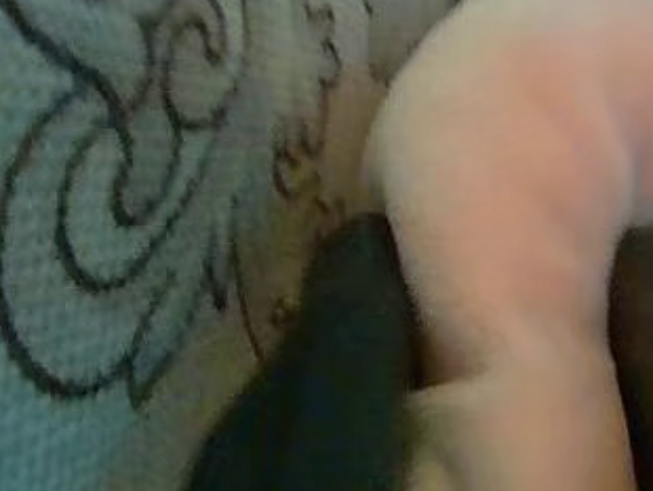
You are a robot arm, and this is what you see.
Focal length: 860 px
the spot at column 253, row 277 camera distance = 10.1 cm.
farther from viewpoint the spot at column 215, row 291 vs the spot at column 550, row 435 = The spot at column 215, row 291.
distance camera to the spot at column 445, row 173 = 7.9 cm.
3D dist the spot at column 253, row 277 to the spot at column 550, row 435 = 4.3 cm.
